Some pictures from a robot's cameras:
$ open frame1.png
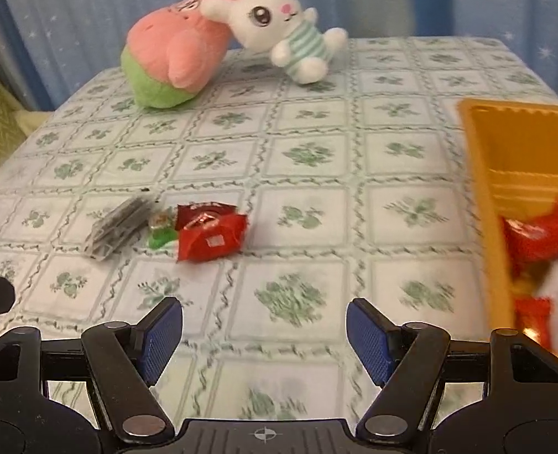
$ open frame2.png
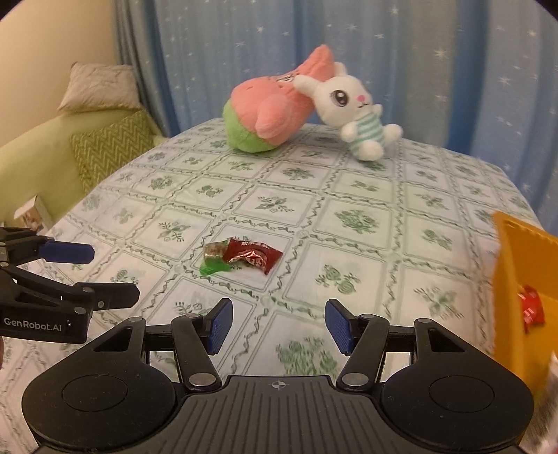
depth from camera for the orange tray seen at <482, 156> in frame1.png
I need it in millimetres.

About 282 mm

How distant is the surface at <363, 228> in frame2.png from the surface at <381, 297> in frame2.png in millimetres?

About 93 mm

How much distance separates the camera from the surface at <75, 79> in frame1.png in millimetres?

About 1148 mm

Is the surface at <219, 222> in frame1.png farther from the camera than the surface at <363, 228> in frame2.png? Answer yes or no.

Yes

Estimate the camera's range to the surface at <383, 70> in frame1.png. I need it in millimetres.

About 551 mm

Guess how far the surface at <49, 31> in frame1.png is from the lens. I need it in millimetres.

About 1040 mm

